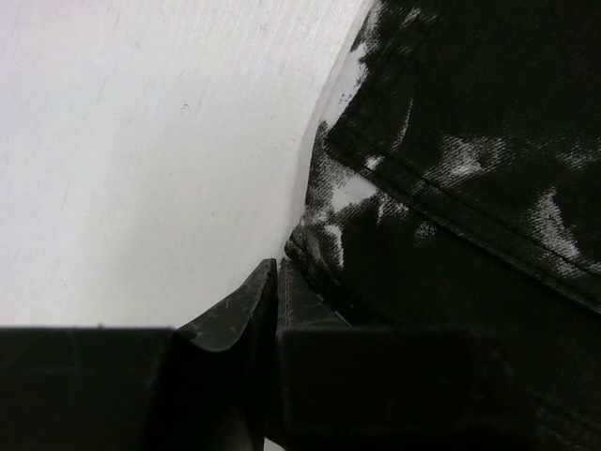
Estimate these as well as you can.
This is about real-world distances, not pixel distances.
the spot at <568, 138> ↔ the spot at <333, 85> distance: 78 millimetres
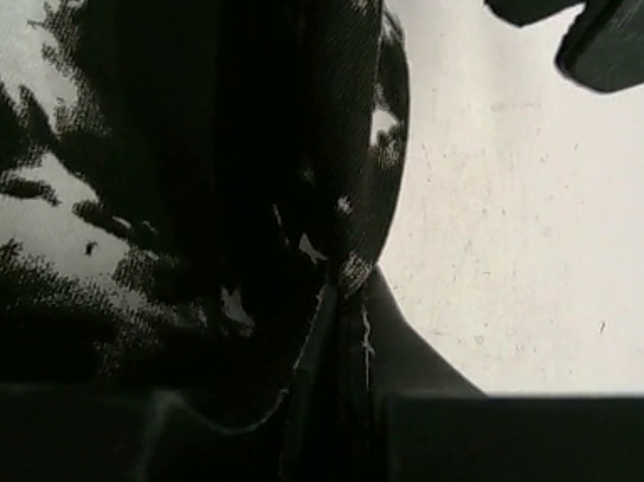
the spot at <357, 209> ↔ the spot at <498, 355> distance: 211 millimetres
